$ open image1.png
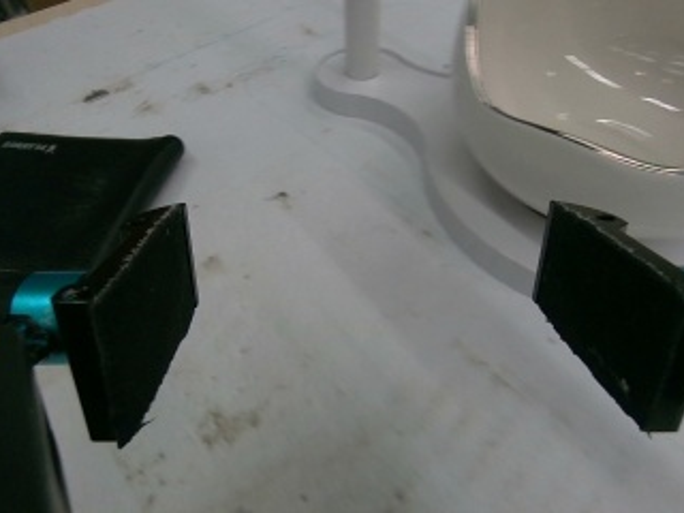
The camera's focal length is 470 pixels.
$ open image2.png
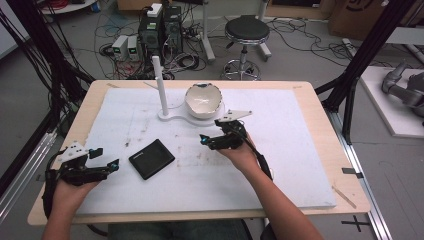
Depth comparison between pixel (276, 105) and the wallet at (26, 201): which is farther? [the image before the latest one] pixel (276, 105)
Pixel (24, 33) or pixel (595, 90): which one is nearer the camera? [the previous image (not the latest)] pixel (595, 90)
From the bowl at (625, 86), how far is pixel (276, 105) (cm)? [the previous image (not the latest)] 18.4 centimeters
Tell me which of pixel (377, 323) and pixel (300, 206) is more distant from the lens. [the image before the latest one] pixel (300, 206)
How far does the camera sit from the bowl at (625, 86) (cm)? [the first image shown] 21.1 centimeters
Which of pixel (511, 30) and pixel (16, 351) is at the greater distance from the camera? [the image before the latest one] pixel (511, 30)
